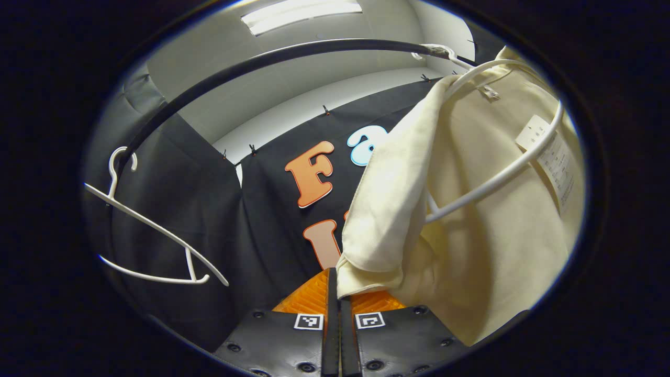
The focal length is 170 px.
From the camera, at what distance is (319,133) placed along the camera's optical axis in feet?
2.98

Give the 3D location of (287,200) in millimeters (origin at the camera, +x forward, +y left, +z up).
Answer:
(798, 233, -59)

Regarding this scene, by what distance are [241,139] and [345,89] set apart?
136.0 cm

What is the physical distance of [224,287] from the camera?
17.50 inches

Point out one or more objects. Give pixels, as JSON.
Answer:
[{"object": "cream garment", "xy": [487, 220]}, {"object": "empty white hanger", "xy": [154, 224]}, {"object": "dark rail", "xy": [272, 57]}]

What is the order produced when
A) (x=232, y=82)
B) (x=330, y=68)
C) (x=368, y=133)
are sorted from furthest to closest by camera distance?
(x=330, y=68)
(x=232, y=82)
(x=368, y=133)

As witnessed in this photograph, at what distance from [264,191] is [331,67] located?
6.308ft

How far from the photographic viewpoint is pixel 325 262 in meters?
0.62

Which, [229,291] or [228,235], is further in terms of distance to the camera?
[228,235]

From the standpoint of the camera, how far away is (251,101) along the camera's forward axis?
5.253 ft

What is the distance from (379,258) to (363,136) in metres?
0.77

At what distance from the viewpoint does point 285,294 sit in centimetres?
58.6

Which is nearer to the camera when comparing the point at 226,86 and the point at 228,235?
the point at 228,235

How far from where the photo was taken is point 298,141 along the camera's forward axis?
37.29 inches

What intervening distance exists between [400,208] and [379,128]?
2.564 ft

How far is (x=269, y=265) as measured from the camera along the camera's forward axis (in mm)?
667

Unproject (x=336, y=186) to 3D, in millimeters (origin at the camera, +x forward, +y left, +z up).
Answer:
(723, -10, 17)

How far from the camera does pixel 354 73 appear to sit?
5.698 ft
